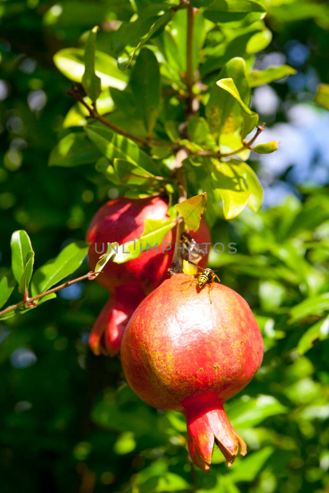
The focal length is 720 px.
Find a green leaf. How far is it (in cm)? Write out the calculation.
Pixel: (228, 105)
Endpoints: (223, 144), (236, 58)
Span in pixels = √((236 − 223)² + (144 − 58)²) = 87 px
True span ≈ 5.6 cm
Depth = focal length × true span / span in pixels = 720 × 5.6 / 87 = 46.3 cm
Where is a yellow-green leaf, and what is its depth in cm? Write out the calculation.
Pixel: (89, 68)
Endpoints: (91, 29), (93, 103)
Span in pixels = √((93 − 91)² + (103 − 29)²) = 74 px
True span ≈ 4.4 cm
Depth = focal length × true span / span in pixels = 720 × 4.4 / 74 = 42.8 cm
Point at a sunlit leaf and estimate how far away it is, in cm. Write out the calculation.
Pixel: (147, 87)
Endpoints: (144, 48), (150, 134)
Span in pixels = √((150 − 144)² + (134 − 48)²) = 86 px
True span ≈ 5.6 cm
Depth = focal length × true span / span in pixels = 720 × 5.6 / 86 = 46.9 cm
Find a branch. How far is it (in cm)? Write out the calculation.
Pixel: (179, 221)
Endpoints: (176, 273), (181, 149)
Span in pixels = √((181 − 176)² + (273 − 149)²) = 124 px
True span ≈ 7.3 cm
Depth = focal length × true span / span in pixels = 720 × 7.3 / 124 = 42.4 cm
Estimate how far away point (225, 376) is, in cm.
36.6
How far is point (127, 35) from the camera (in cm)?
43.1
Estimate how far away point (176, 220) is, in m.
0.421
